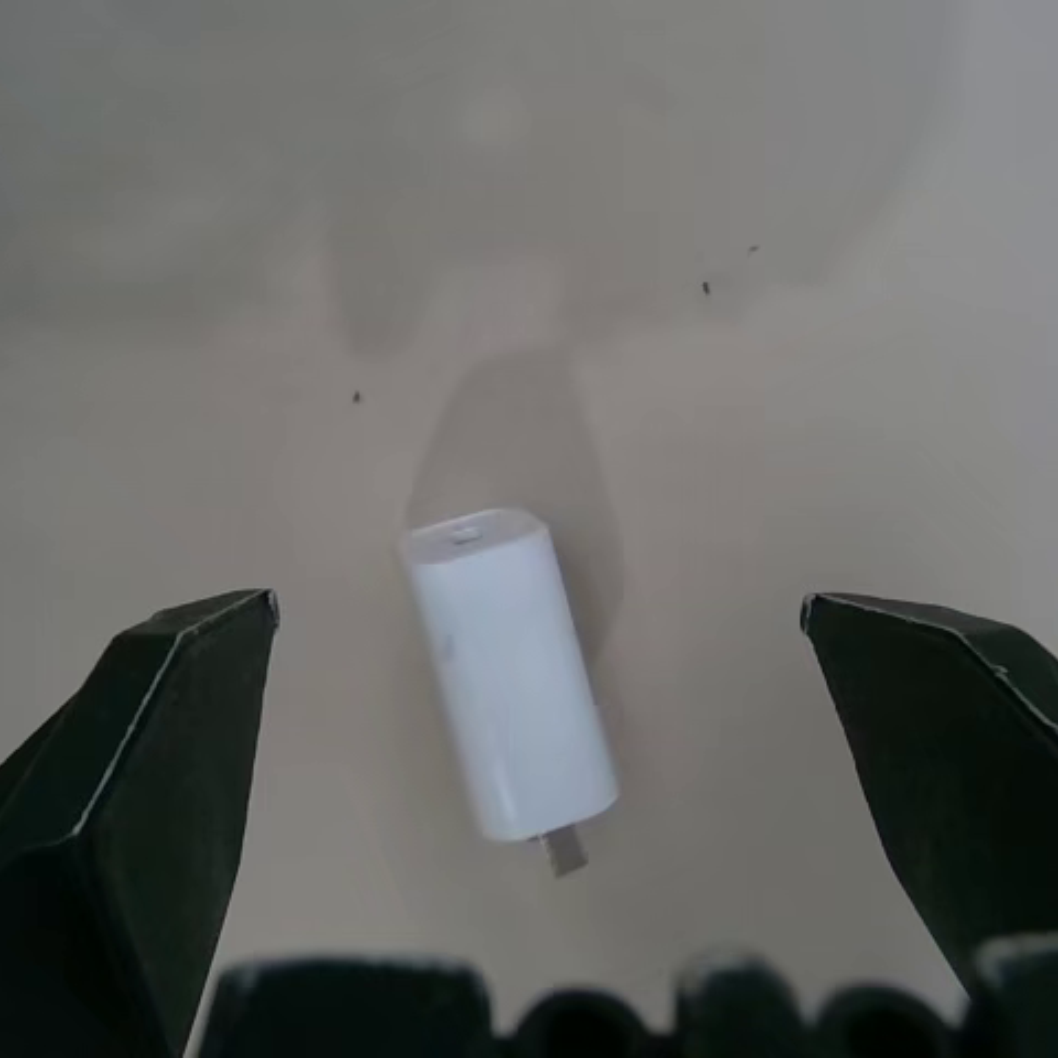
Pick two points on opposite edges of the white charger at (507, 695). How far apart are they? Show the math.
Actual size ~ 2.6 cm
Edge pixels: (446, 713), (586, 674)
Apparent size = sqrt((586 - 446)**2 + (713 - 674)**2) = 145 px
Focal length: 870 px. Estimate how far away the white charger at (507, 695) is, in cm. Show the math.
Depth = focal length * actual size / apparent size = 870 * 2.6 / 145 = 15.6 cm
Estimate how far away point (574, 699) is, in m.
0.15
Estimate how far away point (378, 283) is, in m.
0.15
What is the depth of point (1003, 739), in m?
0.07
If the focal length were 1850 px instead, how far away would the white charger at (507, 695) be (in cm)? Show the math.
Depth = focal length * actual size / apparent size = 1850 * 2.6 / 145 = 33.2 cm
